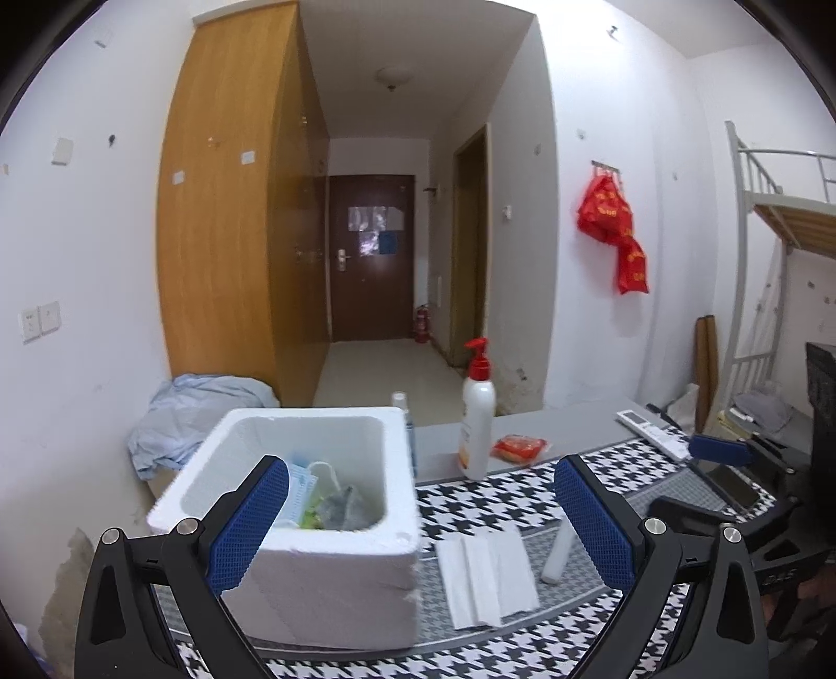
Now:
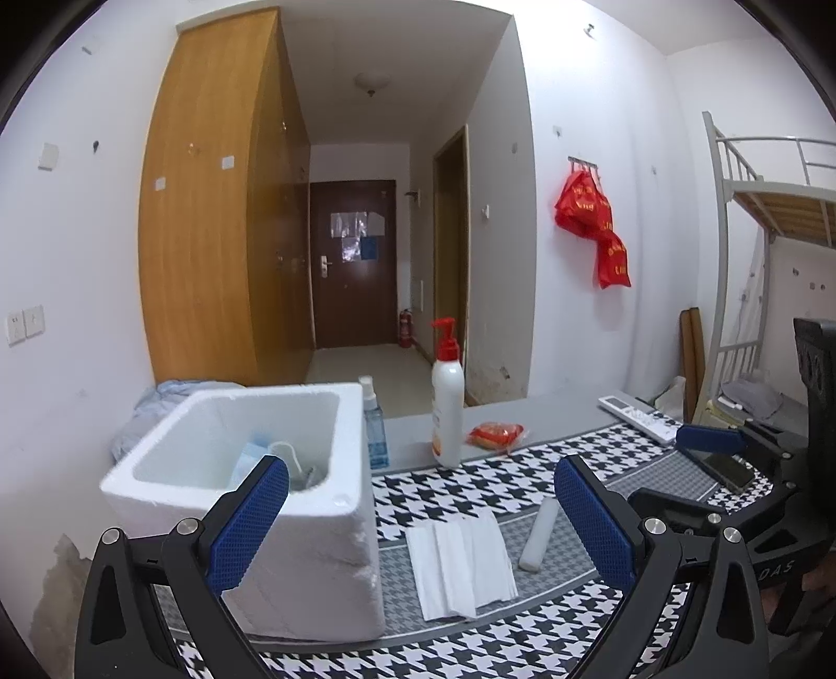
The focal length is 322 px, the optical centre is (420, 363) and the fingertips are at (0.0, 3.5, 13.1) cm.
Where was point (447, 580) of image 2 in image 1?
[475, 592]
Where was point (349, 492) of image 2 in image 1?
[409, 530]
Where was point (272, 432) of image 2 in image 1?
[312, 452]
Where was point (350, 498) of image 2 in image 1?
[410, 536]
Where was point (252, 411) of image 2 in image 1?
[292, 431]
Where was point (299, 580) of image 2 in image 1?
[352, 602]
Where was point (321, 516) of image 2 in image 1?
[388, 554]
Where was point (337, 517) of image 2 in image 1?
[401, 555]
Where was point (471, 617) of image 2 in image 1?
[497, 626]
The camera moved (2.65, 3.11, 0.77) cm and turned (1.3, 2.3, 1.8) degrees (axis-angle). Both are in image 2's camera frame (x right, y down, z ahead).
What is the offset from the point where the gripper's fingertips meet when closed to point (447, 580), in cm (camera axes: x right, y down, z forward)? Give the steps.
Same point in image 1: (475, 592)
Lens distortion: too large to triangulate
Depth by eye: about 24.1 cm
Right of the camera: about 2.4 cm
Down from the camera: about 19.5 cm
From the fingertips = (right, down, depth) - fingertips = (2.4, 19.5, 24.1) - (0.0, 3.5, 13.1) = (2.4, 16.0, 11.0) cm
Between the fingers? no
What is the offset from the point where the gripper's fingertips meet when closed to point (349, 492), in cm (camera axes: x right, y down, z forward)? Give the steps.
Same point in image 1: (409, 530)
Lens distortion: too large to triangulate
Depth by eye: about 15.0 cm
Right of the camera: about -3.6 cm
Down from the camera: about 6.5 cm
From the fingertips = (right, down, depth) - fingertips = (-3.6, 6.5, 15.0) - (0.0, 3.5, 13.1) = (-3.6, 3.0, 1.9) cm
Between the fingers? no
